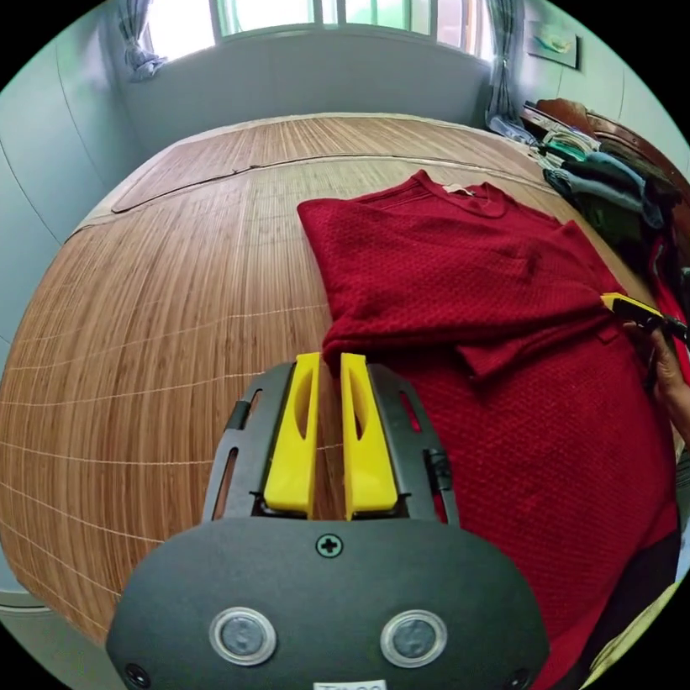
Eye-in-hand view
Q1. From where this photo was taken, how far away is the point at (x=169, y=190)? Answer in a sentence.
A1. Seen from the camera, the point at (x=169, y=190) lies at a depth of 15.2 inches.

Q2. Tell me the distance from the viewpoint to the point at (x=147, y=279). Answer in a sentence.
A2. The point at (x=147, y=279) is at a depth of 9.6 inches.

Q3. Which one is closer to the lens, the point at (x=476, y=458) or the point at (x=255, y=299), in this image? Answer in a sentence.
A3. Of the point at (x=476, y=458) and the point at (x=255, y=299), the lower depth value goes to the point at (x=476, y=458).

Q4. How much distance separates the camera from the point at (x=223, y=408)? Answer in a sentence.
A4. Along the camera's viewing axis, the point at (x=223, y=408) is 6.7 inches out.

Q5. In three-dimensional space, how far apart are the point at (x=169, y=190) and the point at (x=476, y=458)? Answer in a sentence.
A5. The estimated distance from the point at (x=476, y=458) to the point at (x=169, y=190) is 28.1 inches.

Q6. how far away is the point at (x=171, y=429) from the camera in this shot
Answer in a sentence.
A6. In this image, the depth of the point at (x=171, y=429) is roughly 6.2 inches.

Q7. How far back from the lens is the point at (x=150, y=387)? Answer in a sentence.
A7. The camera is separated from the point at (x=150, y=387) by 6.8 inches.

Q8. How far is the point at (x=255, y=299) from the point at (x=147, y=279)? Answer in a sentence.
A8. A straight line from the point at (x=255, y=299) to the point at (x=147, y=279) would be 7.2 inches long.

